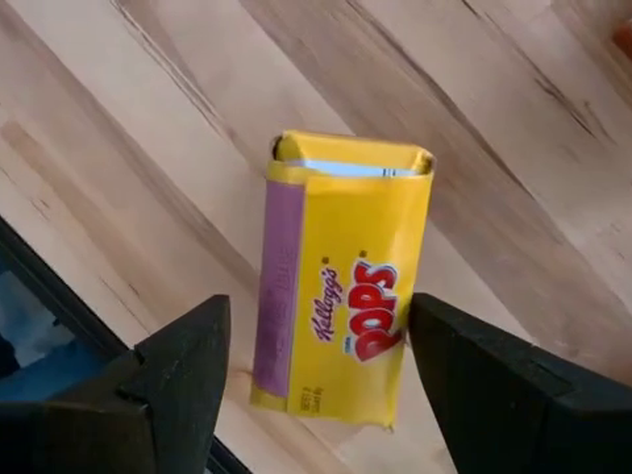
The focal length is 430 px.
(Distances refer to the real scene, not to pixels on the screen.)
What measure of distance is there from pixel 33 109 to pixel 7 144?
2.7 cm

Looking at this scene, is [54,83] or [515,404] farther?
[54,83]

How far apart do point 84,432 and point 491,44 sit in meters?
0.221

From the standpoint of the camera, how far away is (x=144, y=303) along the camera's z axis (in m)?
0.249

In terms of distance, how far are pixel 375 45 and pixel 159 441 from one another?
197 mm

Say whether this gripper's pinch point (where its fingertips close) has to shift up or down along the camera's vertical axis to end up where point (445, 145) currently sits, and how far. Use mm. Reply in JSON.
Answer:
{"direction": "up", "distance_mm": 64}

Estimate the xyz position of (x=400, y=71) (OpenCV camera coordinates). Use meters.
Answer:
(0.040, -0.079, 0.209)

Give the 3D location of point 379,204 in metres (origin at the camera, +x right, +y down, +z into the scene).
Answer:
(0.014, -0.007, 0.096)

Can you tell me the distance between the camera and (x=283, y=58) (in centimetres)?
21.1

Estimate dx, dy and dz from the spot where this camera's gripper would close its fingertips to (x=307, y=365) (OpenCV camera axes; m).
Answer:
(-0.005, 0.014, -0.002)

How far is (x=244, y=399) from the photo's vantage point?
0.259m

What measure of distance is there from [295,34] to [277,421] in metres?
0.219

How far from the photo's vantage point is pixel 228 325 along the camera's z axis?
10.5 centimetres

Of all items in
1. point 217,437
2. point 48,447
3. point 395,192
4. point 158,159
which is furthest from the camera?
point 217,437

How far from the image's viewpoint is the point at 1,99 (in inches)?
8.90

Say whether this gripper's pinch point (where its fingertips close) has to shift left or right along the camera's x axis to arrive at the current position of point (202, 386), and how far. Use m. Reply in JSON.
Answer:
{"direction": "left", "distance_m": 0.024}

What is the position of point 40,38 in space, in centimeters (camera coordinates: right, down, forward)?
(-14.8, -10.7, 21.7)

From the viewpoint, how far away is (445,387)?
0.295 feet

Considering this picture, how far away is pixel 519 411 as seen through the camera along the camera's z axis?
66mm

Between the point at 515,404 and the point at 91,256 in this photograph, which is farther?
the point at 91,256

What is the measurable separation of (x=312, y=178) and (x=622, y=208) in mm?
190

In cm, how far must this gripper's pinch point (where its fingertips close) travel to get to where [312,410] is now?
2.6

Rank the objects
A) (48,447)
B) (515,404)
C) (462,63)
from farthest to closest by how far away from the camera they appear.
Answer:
(462,63) → (515,404) → (48,447)

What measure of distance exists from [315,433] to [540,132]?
207 mm

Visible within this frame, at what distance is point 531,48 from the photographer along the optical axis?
202 millimetres

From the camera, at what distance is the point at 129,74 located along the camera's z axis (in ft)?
0.715

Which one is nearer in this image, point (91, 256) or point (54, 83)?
point (54, 83)
